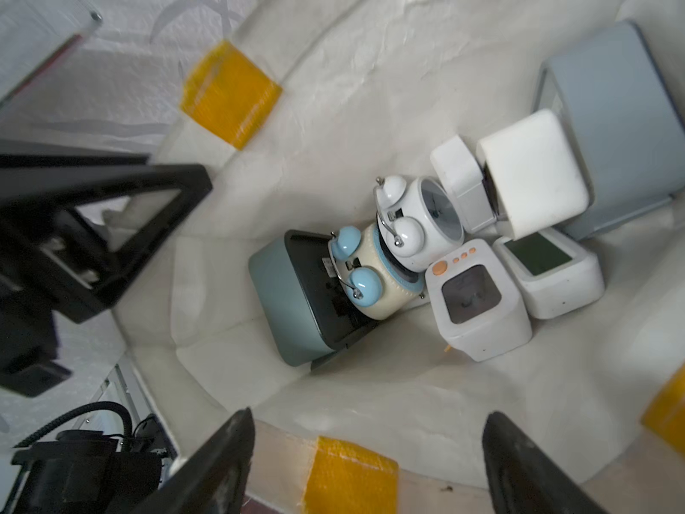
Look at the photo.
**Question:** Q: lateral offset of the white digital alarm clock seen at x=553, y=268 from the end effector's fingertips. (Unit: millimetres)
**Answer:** 135 millimeters to the right

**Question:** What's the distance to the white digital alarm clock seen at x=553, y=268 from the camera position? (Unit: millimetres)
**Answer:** Roughly 210 millimeters

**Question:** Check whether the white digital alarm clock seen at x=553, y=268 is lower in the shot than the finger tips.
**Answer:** No

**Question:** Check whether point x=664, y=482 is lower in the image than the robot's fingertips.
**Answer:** Yes

